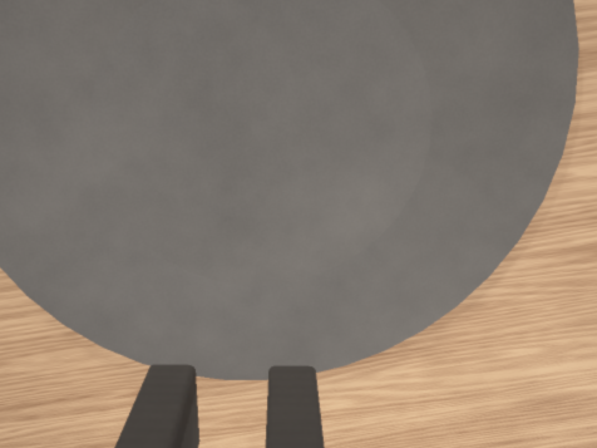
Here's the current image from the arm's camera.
Operator: Let me know the depth of pixel (117, 211). Answer in inches.
Robot: Approximately 8.4 inches
Operator: How much depth separates the plate seen at (251, 129) from pixel (300, 293) (inches)?
Robot: Approximately 1.7 inches
Operator: Tell me which of pixel (373, 276) and pixel (80, 224) is more distant from the lens.
Robot: Pixel (373, 276)
Operator: What's the spatial distance between the plate seen at (251, 129) and pixel (523, 295) (inches)?
Robot: Approximately 6.7 inches
Operator: From the camera's point of view, is pixel (523, 295) more than 20 inches away?
Robot: No
Operator: Measure how far pixel (385, 84) and pixel (373, 276) are from each other. Answer in inches.
Robot: Approximately 3.5 inches
